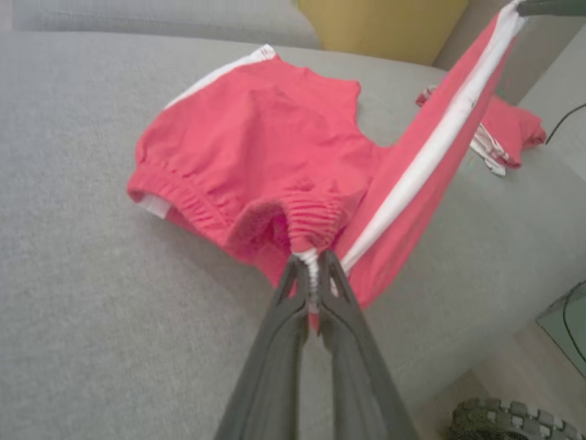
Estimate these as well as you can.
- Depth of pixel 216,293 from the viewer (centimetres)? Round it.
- 20 centimetres
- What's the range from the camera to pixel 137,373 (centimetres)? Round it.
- 16 centimetres
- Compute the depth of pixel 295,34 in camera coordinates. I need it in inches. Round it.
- 25 inches
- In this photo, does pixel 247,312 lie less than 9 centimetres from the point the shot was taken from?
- No
